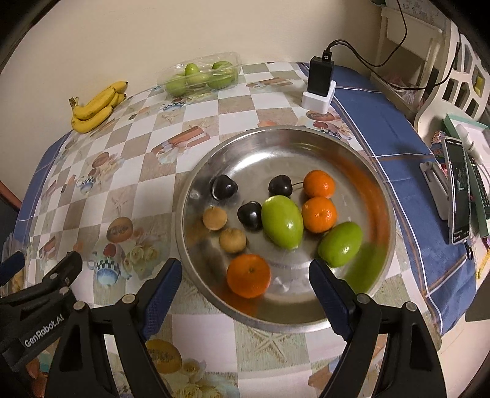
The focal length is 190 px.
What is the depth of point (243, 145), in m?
0.23
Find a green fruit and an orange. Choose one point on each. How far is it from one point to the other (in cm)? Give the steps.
Green fruit: pixel (281, 214), depth: about 17.2 cm
Orange: pixel (249, 272), depth: about 15.3 cm
Difference across the image: about 5.7 cm
Depth difference = 17.2 - 15.3 = 1.9 cm
Total distance = sqrt(difference across the image^2 + depth difference^2) = sqrt(5.7^2 + 1.9^2) = 6.0 cm
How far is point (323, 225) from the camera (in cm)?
17.1
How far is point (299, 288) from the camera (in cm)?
17.2
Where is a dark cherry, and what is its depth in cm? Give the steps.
Position in the image: (249, 213)
Edge pixels: (249, 202), (249, 229)
Size in the image = 229 - 202 = 27 px
Real size: about 2.9 cm
Depth = focal length * real size / size in the image = 190 * 2.9 / 27 = 20.4 cm
